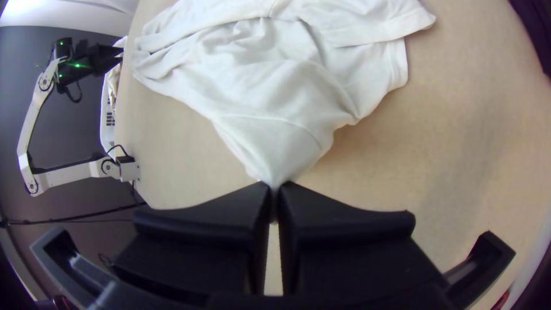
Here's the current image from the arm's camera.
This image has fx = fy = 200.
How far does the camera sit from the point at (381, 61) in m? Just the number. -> 0.167
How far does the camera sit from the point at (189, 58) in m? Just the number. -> 0.251
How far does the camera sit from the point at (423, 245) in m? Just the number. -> 0.148
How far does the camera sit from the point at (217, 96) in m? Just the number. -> 0.220
